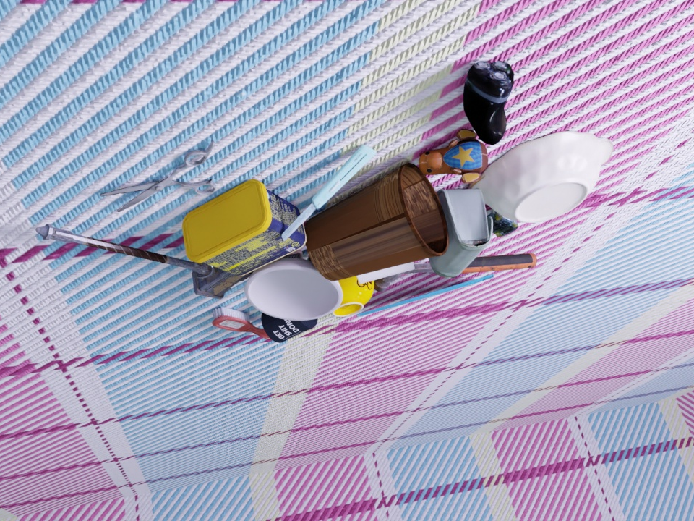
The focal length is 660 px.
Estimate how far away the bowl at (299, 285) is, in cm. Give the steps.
Edge pixels: (244, 290), (341, 291)
Real size parallel to the image plane ≈ 14.9 cm
Size in the image = √((341 − 244)² + (291 − 290)²) = 97 px
Depth = focal length × real size / size in the image = 660 × 14.9 / 97 = 101.4 cm
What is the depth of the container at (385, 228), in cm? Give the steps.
Edge pixels: (306, 244), (443, 211)
Real size parallel to the image plane ≈ 19.8 cm
Size in the image = √((443 − 306)² + (244 − 211)²) = 141 px
Depth = focal length × real size / size in the image = 660 × 19.8 / 141 = 92.7 cm
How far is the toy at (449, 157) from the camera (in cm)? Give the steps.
Edge pixels: (418, 159), (487, 159)
Real size parallel to the image plane ≈ 9.4 cm
Size in the image = 487 − 418 = 69 px
Depth = focal length × real size / size in the image = 660 × 9.4 / 69 = 89.9 cm
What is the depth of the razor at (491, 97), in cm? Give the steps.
Edge pixels: (499, 60), (486, 144)
Real size parallel to the image plane ≈ 10.1 cm
Size in the image = √((499 − 486)² + (144 − 60)²) = 85 px
Depth = focal length × real size / size in the image = 660 × 10.1 / 85 = 78.4 cm
